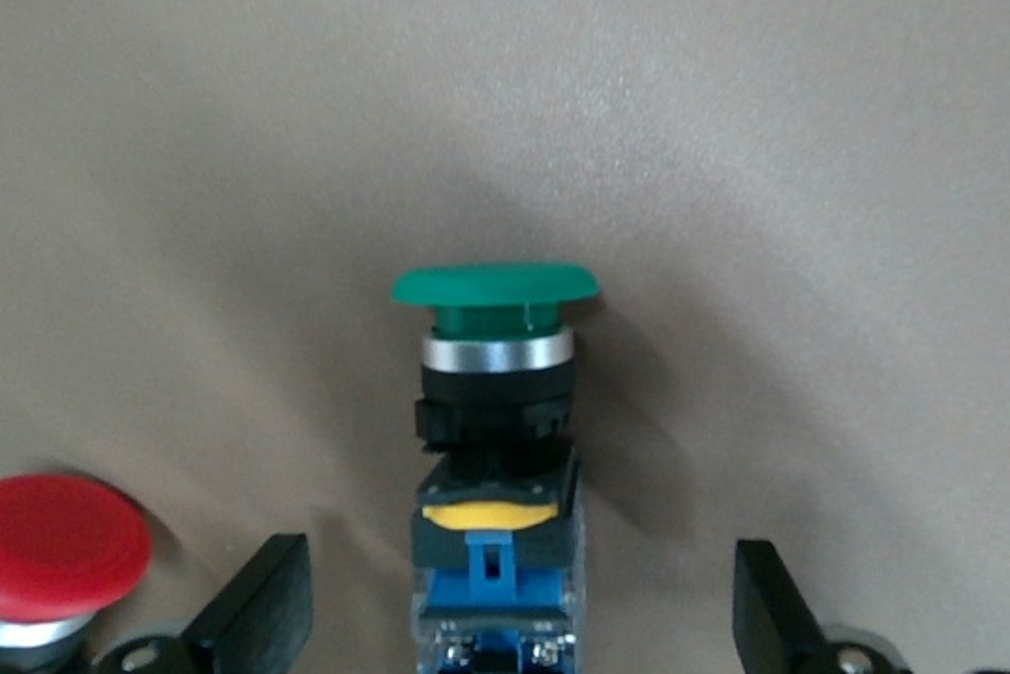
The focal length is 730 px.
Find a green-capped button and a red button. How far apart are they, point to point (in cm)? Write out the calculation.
Green-capped button: at (483, 301), depth ≈ 12.6 cm
Red button: at (61, 545), depth ≈ 14.7 cm
Gap in the image plane ≈ 10.2 cm
Depth gap = 14.7 − 12.6 = 2.1 cm
Total distance = √(gap in the image plane² + depth gap²) = √(10.2² + 2.1²) = 10.4 cm
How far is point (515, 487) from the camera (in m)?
0.127
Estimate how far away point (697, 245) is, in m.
0.156
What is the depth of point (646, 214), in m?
0.156
